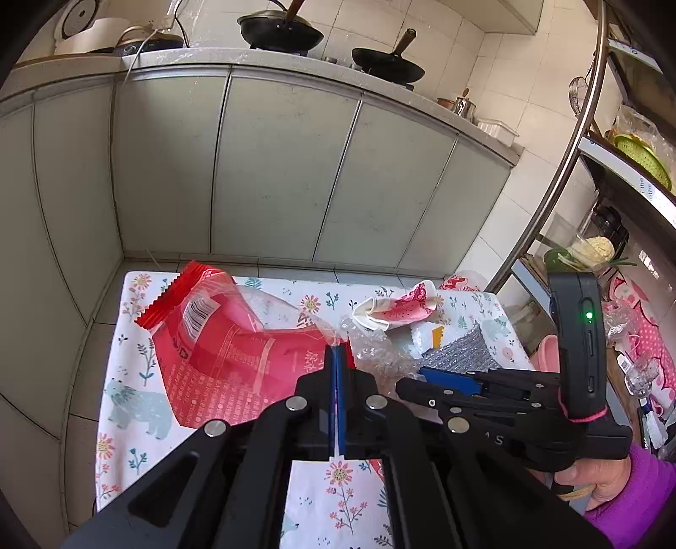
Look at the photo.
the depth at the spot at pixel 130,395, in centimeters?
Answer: Somewhere near 14.0 centimeters.
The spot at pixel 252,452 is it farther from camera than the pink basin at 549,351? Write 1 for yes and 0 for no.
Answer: 0
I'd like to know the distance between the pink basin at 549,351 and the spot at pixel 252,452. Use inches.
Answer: It's about 21.6 inches.
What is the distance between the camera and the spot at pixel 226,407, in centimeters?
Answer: The camera is 12.8 centimeters from the spot at pixel 226,407.
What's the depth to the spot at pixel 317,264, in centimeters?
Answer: Somewhere near 105.9 centimeters.
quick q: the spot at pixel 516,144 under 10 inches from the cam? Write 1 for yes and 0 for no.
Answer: 0
